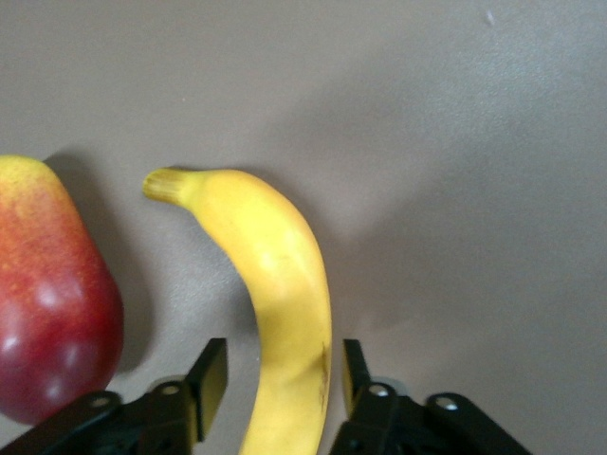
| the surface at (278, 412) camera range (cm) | 15.9 |
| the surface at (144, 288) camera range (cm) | 19.5 |
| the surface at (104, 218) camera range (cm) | 19.3 |
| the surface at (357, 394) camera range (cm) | 12.0 |
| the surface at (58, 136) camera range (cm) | 19.1 |
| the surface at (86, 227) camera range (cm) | 19.2 |
